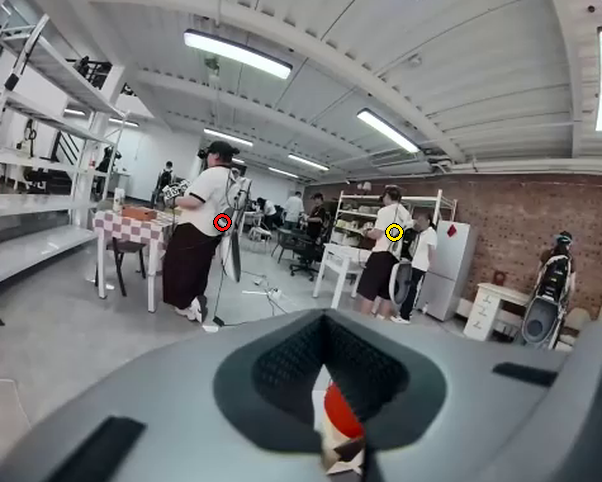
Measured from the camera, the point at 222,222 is one hundred twenty-nine centimetres away.
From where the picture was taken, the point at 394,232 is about one hundred seventy-seven centimetres away.
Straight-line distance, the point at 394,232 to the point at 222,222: one hundred fifty-six centimetres.
